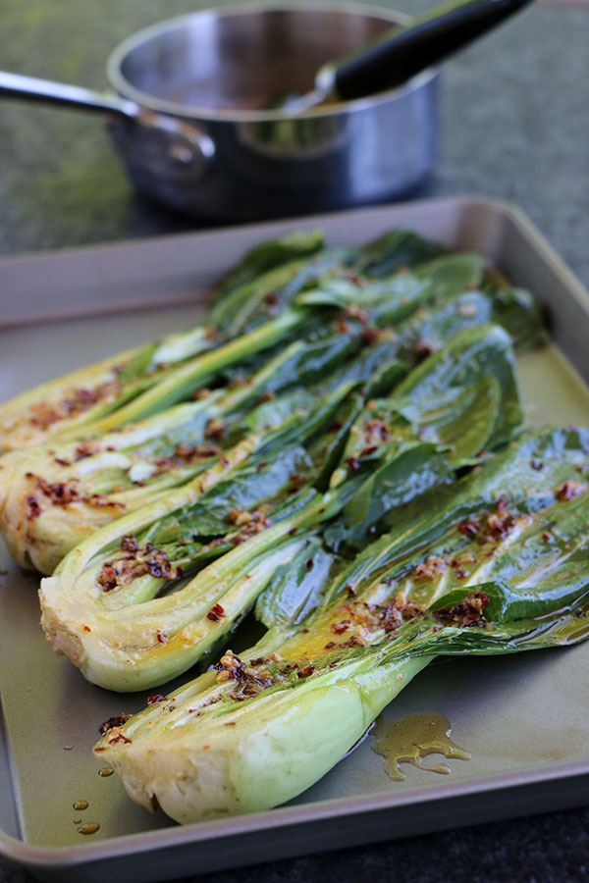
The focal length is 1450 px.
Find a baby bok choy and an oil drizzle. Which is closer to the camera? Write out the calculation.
Baby bok choy: pixel (252, 518), depth ≈ 52.0 cm
Oil drizzle: pixel (415, 743), depth ≈ 45.4 cm
Depths: 45.4 < 52.0
Answer: oil drizzle
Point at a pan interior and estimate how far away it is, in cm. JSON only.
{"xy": [241, 54], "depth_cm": 76.8}
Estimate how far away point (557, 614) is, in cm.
48.6
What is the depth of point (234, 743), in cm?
42.0
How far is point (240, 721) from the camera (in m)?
0.43
